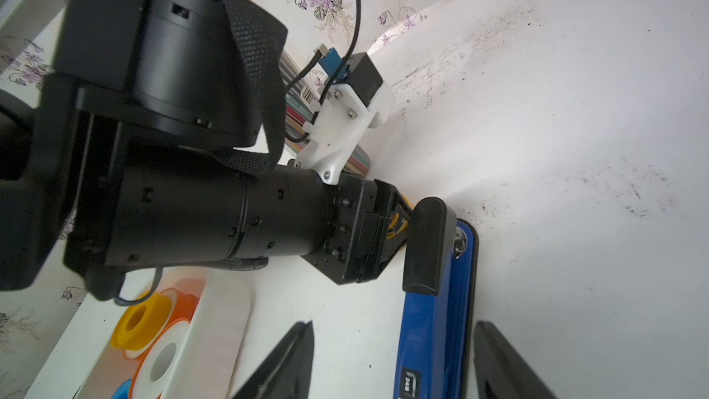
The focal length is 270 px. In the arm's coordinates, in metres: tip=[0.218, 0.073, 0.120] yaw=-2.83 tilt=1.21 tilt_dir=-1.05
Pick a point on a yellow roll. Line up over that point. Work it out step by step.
Yellow roll: at (142, 320)
Going straight down, the gripper lands at: (476, 377)
Error right in the image ≈ -0.324 m
Error up in the image ≈ 0.052 m
Image right, in the arm's axes = (cos(yaw), sin(yaw)) = (cos(-2.83), sin(-2.83)) = (-0.952, -0.307)
Image up, in the arm's axes = (-sin(yaw), cos(yaw)) = (0.307, -0.952)
Move = error right × image right + error up × image up = -0.324 × (-0.952, -0.307) + 0.052 × (0.307, -0.952) = (0.324, 0.050) m
Target = tip + move = (0.218, 0.073) + (0.324, 0.050) = (0.542, 0.123) m
Distance to move = √(0.324² + 0.050²) = 0.328 m
Lined up already (within 0.02 m)? 0.328 ≥ 0.02, so no
